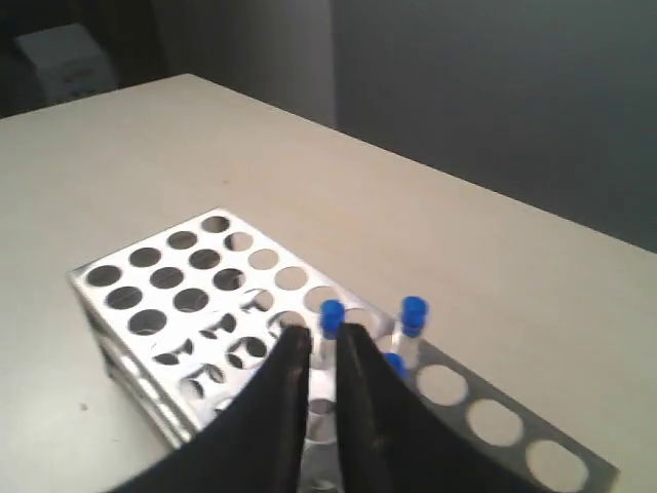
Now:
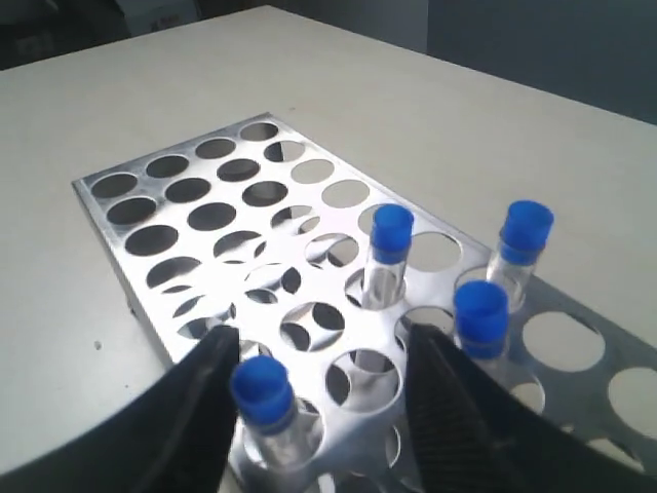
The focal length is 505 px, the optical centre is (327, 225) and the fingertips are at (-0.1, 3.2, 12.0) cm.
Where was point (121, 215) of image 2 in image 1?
[116, 301]
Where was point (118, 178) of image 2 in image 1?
[105, 268]
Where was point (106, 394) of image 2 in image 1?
[98, 448]
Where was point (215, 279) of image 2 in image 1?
[203, 352]
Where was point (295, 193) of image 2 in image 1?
[252, 278]
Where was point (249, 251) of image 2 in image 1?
[223, 327]
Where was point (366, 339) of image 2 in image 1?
[316, 391]
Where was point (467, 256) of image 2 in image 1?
[381, 326]
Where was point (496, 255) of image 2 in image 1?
[398, 325]
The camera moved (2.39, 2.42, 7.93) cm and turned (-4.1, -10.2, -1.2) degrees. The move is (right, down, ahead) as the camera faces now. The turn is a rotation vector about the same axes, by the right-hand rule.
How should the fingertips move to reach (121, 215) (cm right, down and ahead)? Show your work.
In image 1: (116, 301)
Lens distortion: small
Corrected for the turn = (116, 301) rotated by (4.1, 10.2, 1.2) degrees = (215, 258)
Disparity in x = 215 − 121 = 94 px
Pixels from centre = 215 − 327 = -112 px
Depth = (focal length × move right − pixels from centre × move ahead) / disparity = (505 × 2.39 − (-112) × 7.93) / 94 = (1206.95 − (-888.16)) / 94 = 2095.11 / 94 = 22.3 cm
Right of the camera = (x − centre x) × depth / focal length = (121 − 327) × 22.3 / 505 = -9.1 cm
Down from the camera = (y − centre y) × depth / focal length = (215 − 225) × 22.3 / 505 = -0.4 cm
From the fingertips = (right, down, depth) − fingertips = (-9.1, -0.4, 22.3) − (-0.1, 3.2, 12.0) = (-9.0, -3.6, 10.3) cm
Would the fingertips close on that exact spot? no
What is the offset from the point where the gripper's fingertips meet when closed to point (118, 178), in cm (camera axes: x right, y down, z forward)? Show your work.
In image 1: (105, 268)
Lens distortion: small
Corrected for the turn = (105, 268) rotated by (4.1, 10.2, 1.2) degrees = (206, 227)
Disparity in x = 206 − 118 = 88 px
Pixels from centre = 206 − 327 = -121 px
Depth = (focal length × move right − pixels from centre × move ahead) / disparity = (505 × 2.39 − (-121) × 7.93) / 88 = (1206.95 − (-959.53)) / 88 = 2166.48 / 88 = 24.6 cm
Right of the camera = (x − centre x) × depth / focal length = (118 − 327) × 24.6 / 505 = -10.2 cm
Down from the camera = (y − centre y) × depth / focal length = (178 − 225) × 24.6 / 505 = -2.3 cm
From the fingertips = (right, down, depth) − fingertips = (-10.2, -2.3, 24.6) − (-0.1, 3.2, 12.0) = (-10.1, -5.5, 12.6) cm
Would the fingertips close on that exact spot? no
